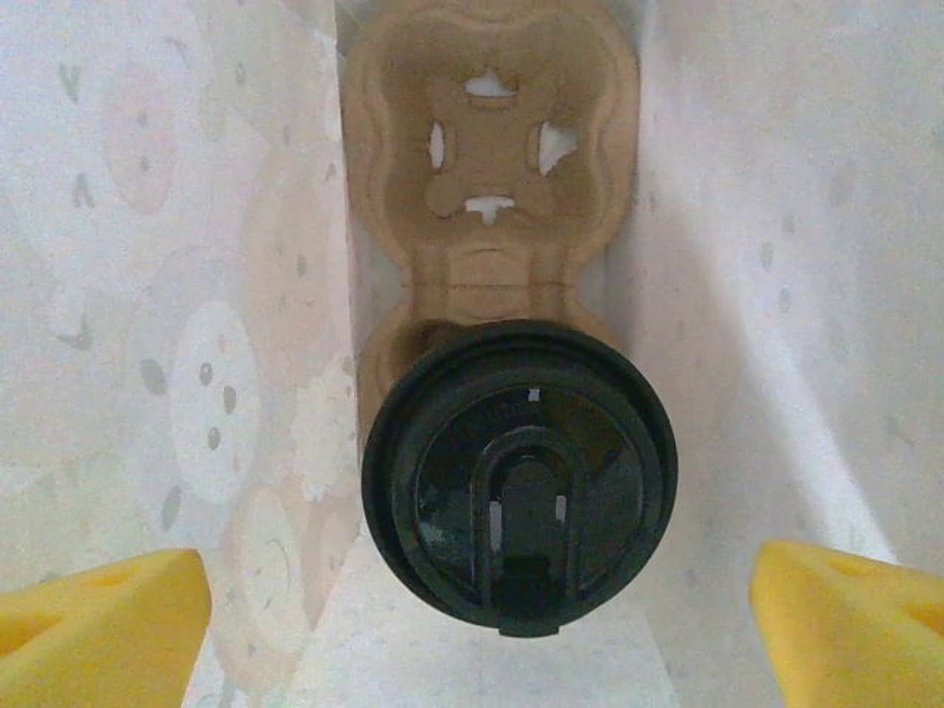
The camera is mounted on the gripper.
Switching sharp focus from the coffee at (519, 472) to the cardboard cup carrier at (487, 103), should the focus distance move nearer or farther?
Farther
Which of the coffee at (519, 472) or the cardboard cup carrier at (487, 103) sits with a smaller gap to the image's lower border?
The coffee
